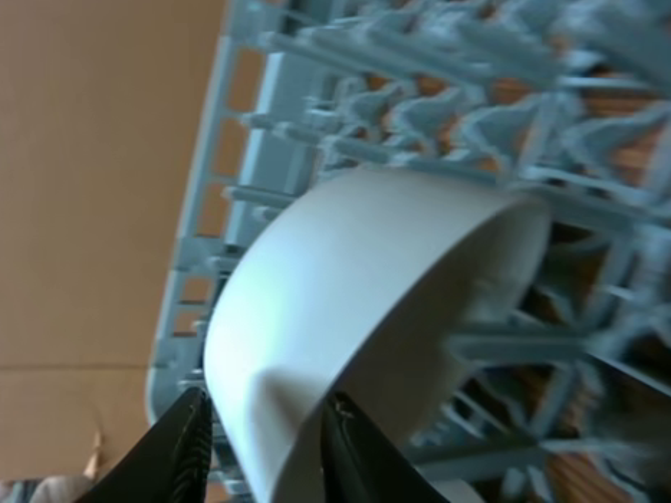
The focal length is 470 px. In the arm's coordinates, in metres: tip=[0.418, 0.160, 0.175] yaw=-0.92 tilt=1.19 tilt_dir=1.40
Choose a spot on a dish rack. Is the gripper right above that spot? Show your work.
Dish rack: pixel (506, 86)
Going straight down, the gripper lands at: (641, 400)
Offset right in the image ≈ -0.027 m
Offset up in the image ≈ 0.151 m
Image right, in the arm's axes = (cos(yaw), sin(yaw)) = (cos(-0.92), sin(-0.92)) = (0.606, -0.796)
Image up, in the arm's axes = (-sin(yaw), cos(yaw)) = (0.796, 0.606)
Move = offset right × image right + offset up × image up = -0.027 × (0.606, -0.796) + 0.151 × (0.796, 0.606) = (0.104, 0.113) m
Goal = tip + move = (0.418, 0.160) + (0.104, 0.113) = (0.522, 0.273) m
Length of the move = √(0.104² + 0.113²) = 0.154 m
Lined up (within 0.02 m)? 0.154 ≥ 0.02, so no
